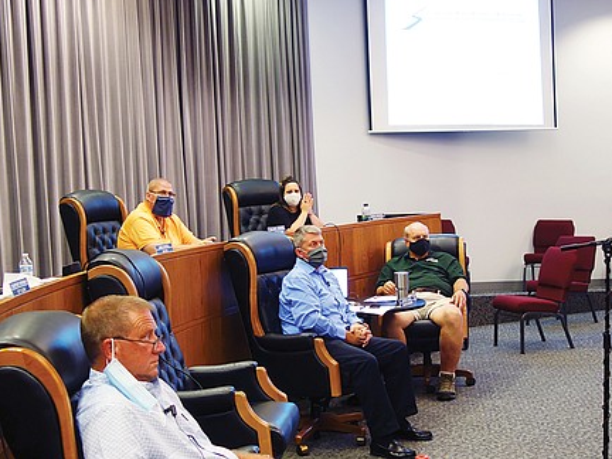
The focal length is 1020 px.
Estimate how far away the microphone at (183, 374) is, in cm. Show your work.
Opposite edges: (165, 350), (194, 390)
Real size across the line of sight ≈ 19.7 cm
Size in the image = √((194 - 165)² + (390 - 350)²) = 49 px
Distance from the camera = focal length · real size / size in the image = 1020 · 19.7 / 49 = 410.1 cm
